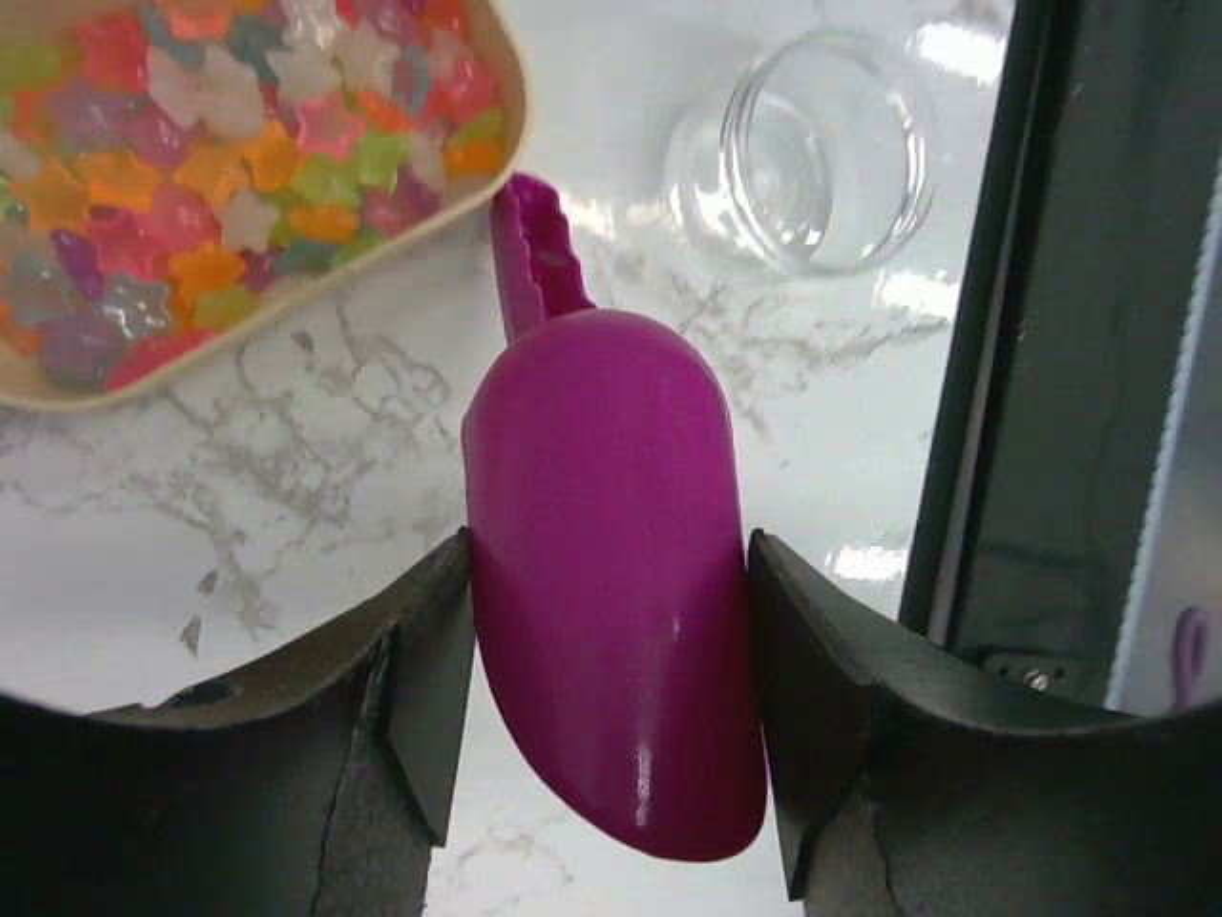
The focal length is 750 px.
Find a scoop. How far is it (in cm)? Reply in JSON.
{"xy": [608, 577], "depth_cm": 12.5}
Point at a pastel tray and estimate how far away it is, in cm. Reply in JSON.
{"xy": [27, 390], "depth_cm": 21.2}
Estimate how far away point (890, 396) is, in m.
0.354
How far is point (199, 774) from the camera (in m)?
0.049
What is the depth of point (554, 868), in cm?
32.5
